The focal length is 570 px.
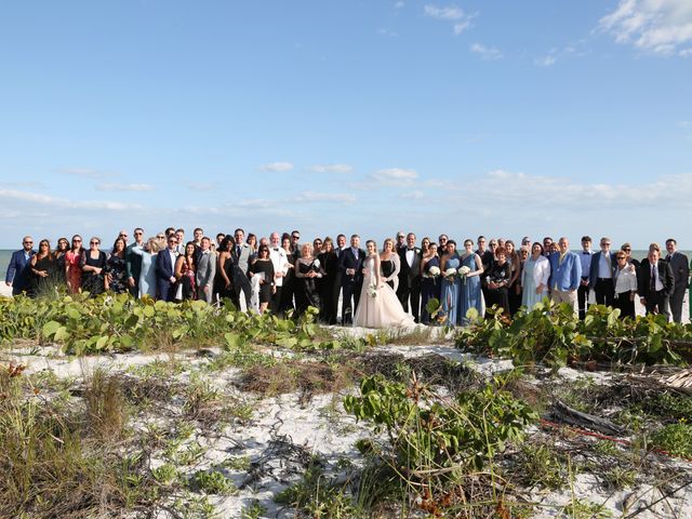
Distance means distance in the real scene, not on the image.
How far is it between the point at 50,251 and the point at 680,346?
1145 centimetres

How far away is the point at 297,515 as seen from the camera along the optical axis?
10.3ft

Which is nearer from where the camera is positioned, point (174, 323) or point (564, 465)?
point (564, 465)

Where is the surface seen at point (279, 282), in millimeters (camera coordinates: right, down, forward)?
(-1348, 471, 11500)

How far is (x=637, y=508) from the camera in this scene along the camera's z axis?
3.28 metres

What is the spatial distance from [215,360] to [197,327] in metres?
0.90

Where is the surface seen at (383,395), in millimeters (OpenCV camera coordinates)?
(214, 778, 3254)

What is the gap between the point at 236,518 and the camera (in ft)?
10.3

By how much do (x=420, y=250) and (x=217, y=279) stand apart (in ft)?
14.2

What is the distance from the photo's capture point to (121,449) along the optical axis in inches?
147

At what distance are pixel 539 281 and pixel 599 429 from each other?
731cm

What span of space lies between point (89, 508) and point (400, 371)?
9.85 feet

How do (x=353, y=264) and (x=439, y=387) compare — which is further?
(x=353, y=264)

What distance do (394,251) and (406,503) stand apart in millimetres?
8785

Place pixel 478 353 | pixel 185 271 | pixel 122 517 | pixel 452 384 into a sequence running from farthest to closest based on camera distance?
pixel 185 271 → pixel 478 353 → pixel 452 384 → pixel 122 517

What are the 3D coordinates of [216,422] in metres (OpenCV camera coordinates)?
(-0.97, 1.22, 4.26)

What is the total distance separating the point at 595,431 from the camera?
13.7ft

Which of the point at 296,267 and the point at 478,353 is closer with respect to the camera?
the point at 478,353

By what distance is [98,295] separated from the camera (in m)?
7.67

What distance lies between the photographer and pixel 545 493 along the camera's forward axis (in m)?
3.29

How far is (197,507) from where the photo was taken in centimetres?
320

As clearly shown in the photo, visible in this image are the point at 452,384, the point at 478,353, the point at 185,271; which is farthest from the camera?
the point at 185,271

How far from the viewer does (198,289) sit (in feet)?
36.2
